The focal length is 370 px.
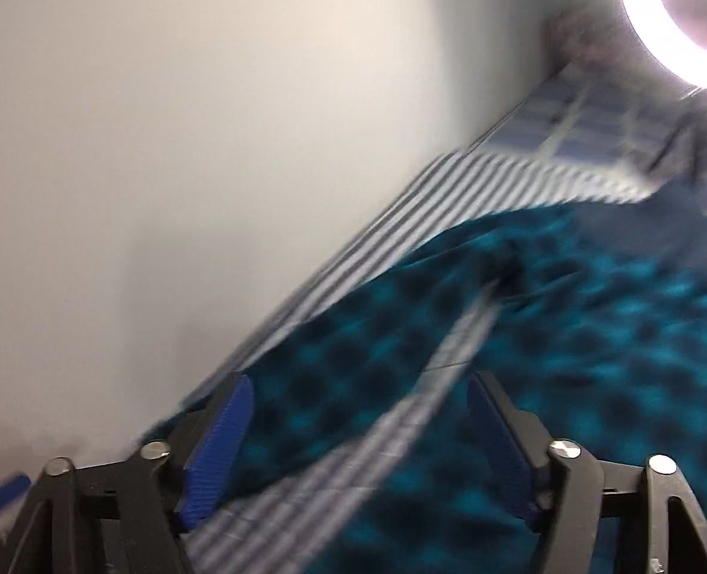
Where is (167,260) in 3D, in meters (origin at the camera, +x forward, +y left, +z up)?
(0.363, 0.200, 0.028)

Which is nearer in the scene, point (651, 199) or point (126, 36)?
point (126, 36)

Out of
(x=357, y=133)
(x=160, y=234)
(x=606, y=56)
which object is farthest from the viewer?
(x=606, y=56)

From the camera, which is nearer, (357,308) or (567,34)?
(357,308)

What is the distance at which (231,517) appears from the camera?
28.6 cm

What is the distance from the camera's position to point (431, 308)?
364 mm

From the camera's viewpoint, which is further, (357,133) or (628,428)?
(357,133)

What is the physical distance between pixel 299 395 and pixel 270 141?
0.945ft

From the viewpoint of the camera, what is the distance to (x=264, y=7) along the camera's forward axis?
0.32 metres

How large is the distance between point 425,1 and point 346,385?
60.9 centimetres

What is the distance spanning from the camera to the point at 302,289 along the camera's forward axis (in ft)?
1.66

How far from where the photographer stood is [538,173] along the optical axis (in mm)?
514

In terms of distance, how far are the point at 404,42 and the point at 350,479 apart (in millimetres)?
596

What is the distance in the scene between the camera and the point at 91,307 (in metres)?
0.31

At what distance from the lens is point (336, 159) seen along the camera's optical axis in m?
0.49

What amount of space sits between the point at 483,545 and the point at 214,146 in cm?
44.7

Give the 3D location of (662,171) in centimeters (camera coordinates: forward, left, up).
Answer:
(45.5, -54.2, 19.9)

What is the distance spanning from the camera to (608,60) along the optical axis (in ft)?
2.20

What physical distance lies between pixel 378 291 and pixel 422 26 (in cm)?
46.5

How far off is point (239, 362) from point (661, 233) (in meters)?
0.55

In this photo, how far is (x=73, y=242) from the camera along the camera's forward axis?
0.27m

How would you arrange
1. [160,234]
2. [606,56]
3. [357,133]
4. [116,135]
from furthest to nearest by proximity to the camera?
1. [606,56]
2. [357,133]
3. [160,234]
4. [116,135]

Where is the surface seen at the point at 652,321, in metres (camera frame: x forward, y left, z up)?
(0.261, -0.280, -0.035)
